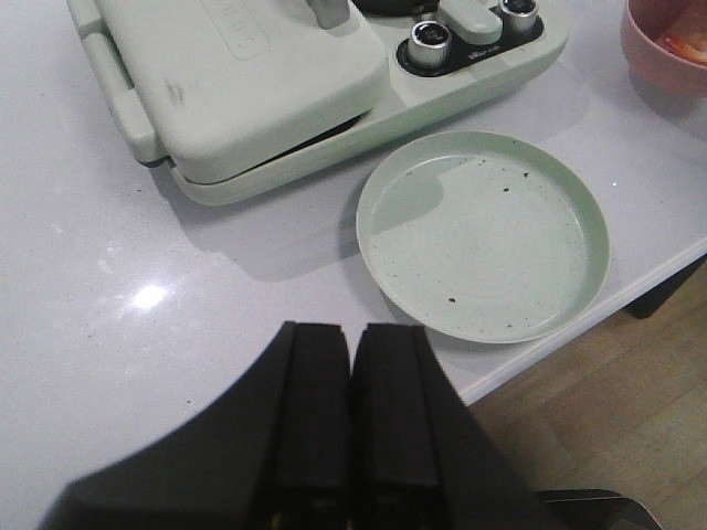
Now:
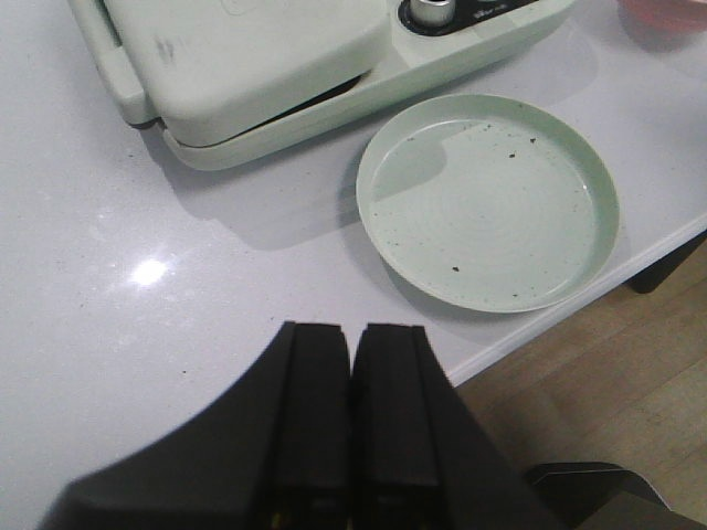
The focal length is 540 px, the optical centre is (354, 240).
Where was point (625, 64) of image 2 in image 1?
[614, 101]
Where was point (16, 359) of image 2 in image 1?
[25, 389]
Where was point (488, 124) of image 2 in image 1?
[483, 159]
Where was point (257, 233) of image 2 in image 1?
[261, 265]
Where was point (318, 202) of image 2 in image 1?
[319, 235]
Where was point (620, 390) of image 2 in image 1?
[619, 416]
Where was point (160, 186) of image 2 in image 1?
[167, 219]
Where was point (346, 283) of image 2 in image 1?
[346, 314]
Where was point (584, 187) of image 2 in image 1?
[575, 220]
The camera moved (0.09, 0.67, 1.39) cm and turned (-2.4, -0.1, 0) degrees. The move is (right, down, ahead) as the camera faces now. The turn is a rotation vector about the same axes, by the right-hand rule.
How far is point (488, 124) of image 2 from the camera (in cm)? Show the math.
Match in image 1: (483, 159)
Lens distortion: small
Corrected for the turn = (483, 159) rotated by (2.4, 0.1, 0) degrees = (485, 136)
Disparity in y = 136 - 124 = 12 px
Pixels from centre = 136 - 240 = -104 px
Depth = (focal length * move down - pixels from centre * move ahead) / disparity = (540 * 0.67 - (-104) * 1.39) / 12 = (361.8 - (-144.56)) / 12 = 506.36 / 12 = 42.2 cm
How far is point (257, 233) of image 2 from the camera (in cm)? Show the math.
Match in image 1: (261, 265)
Lens distortion: small
Corrected for the turn = (261, 265) rotated by (2.4, 0.1, 0) degrees = (262, 242)
Disparity in y = 242 - 233 = 9 px, too small to triangulate
Estimated depth ≈ 39.0 cm
